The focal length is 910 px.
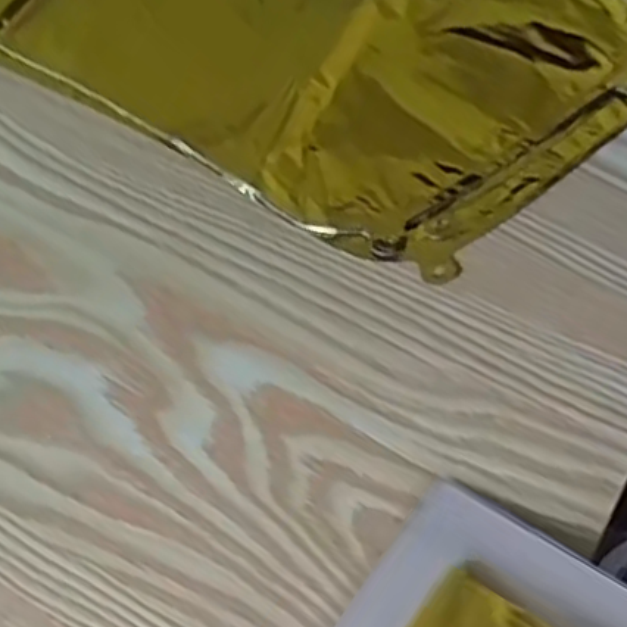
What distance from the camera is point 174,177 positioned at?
42.1cm

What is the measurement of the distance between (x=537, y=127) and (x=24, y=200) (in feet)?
0.790

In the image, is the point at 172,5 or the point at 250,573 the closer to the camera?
the point at 250,573

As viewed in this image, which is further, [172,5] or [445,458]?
[172,5]

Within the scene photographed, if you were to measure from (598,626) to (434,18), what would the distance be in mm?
302

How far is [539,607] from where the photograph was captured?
0.315 metres

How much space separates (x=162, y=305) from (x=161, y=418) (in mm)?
52

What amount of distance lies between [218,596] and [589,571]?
0.133 m

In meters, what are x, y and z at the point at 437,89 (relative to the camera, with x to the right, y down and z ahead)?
(0.059, -0.107, 0.444)

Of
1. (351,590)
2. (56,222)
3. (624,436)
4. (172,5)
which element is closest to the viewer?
(351,590)

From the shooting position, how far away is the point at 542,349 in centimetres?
38.0

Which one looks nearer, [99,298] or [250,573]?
[250,573]

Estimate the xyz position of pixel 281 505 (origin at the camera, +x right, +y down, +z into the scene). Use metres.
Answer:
(-0.012, 0.073, 0.343)

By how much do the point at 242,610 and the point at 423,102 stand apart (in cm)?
25.0

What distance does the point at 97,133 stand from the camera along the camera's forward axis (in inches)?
17.09

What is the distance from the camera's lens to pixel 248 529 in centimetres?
33.8

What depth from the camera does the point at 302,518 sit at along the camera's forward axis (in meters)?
0.340

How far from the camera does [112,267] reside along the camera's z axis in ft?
1.300

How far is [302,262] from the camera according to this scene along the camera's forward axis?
1.312 feet

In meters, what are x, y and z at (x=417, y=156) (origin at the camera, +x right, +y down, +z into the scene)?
(0.047, -0.071, 0.420)

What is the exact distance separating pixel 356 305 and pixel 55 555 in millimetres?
158

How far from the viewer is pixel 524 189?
16.57 inches

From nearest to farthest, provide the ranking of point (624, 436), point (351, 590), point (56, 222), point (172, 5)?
point (351, 590)
point (624, 436)
point (56, 222)
point (172, 5)
